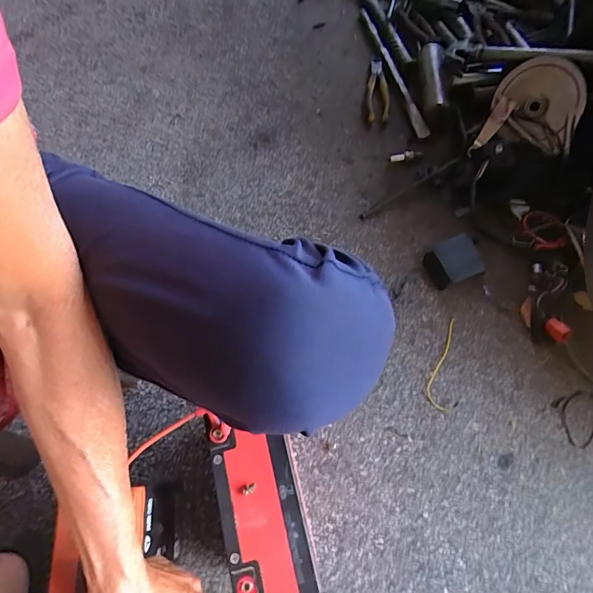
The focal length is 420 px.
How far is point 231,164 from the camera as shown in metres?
0.75

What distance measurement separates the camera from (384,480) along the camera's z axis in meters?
0.56

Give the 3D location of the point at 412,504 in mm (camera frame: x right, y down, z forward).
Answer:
(152, 271, 548)

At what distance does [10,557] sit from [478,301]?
0.69 meters

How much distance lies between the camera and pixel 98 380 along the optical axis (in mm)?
261

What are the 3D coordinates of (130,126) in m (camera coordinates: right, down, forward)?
(-0.317, -0.324, 0.798)

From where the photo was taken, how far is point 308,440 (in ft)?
1.89

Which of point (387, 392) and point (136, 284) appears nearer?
point (136, 284)

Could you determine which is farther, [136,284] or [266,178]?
[266,178]

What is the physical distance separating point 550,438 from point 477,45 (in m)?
0.71

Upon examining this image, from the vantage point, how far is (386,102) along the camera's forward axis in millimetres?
794

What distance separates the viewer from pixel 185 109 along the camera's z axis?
810mm

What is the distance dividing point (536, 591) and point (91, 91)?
1103 millimetres

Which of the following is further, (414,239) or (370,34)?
(370,34)

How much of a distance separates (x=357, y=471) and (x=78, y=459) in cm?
38.5

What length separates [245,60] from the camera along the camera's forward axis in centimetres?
87.7

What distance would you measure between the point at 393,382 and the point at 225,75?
696mm

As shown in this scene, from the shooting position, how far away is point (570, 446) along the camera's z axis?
576mm

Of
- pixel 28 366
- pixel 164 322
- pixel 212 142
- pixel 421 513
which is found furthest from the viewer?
pixel 212 142

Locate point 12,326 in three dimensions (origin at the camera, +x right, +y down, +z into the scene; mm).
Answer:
(-167, 17, 246)

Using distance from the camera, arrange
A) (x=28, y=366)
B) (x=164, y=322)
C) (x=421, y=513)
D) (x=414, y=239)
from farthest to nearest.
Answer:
(x=414, y=239) → (x=421, y=513) → (x=28, y=366) → (x=164, y=322)

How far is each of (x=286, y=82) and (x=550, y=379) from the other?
72.4cm

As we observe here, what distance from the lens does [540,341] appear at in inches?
24.63
